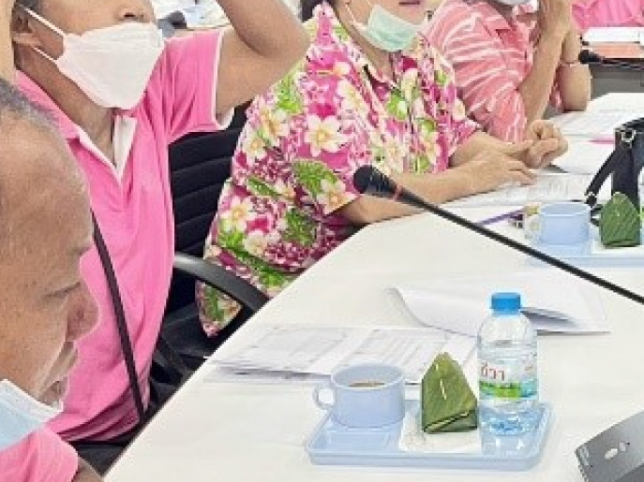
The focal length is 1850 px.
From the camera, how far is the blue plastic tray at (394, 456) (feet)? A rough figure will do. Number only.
5
